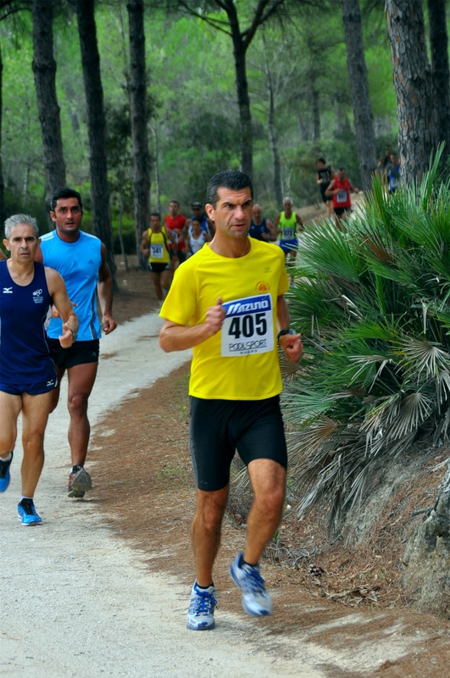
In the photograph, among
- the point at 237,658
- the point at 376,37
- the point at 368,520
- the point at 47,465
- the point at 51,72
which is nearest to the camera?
the point at 237,658

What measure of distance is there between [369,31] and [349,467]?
181 ft

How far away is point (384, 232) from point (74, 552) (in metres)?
3.35

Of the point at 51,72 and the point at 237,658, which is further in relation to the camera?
the point at 51,72

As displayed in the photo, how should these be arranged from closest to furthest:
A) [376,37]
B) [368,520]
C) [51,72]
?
[368,520] < [51,72] < [376,37]

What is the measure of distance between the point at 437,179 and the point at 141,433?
533 cm

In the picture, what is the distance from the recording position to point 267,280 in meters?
8.52

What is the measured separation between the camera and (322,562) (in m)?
12.1

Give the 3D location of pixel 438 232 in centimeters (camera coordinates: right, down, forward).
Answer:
(140, -69, 1216)

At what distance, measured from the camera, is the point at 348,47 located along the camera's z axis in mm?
40094

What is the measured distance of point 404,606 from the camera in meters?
9.60

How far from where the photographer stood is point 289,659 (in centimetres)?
802

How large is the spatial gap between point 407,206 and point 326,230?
714 mm

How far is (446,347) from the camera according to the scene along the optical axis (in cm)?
1223

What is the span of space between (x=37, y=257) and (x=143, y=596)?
4.69m

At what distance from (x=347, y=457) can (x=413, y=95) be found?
7.32 metres

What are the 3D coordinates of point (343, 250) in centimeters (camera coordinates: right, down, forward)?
(85, -63, 1328)

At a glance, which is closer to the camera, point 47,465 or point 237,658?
point 237,658

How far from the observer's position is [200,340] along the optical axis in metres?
8.00

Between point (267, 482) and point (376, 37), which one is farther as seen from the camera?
point (376, 37)

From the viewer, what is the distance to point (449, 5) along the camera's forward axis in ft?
186

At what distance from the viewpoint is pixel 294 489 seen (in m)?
13.9

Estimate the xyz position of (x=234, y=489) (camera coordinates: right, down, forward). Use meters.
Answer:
(0.07, 1.17, 14.50)
